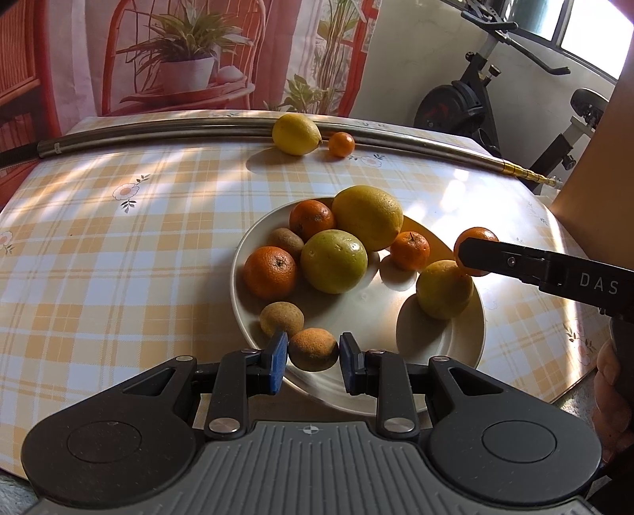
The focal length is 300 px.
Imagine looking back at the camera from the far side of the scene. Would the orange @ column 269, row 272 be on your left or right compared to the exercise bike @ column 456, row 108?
right
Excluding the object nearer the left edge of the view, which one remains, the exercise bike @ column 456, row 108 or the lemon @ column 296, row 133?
the exercise bike
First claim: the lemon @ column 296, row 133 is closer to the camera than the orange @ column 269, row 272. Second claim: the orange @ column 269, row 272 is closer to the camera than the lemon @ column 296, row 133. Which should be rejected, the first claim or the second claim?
the first claim
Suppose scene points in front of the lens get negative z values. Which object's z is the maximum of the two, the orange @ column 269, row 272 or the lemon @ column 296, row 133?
the orange
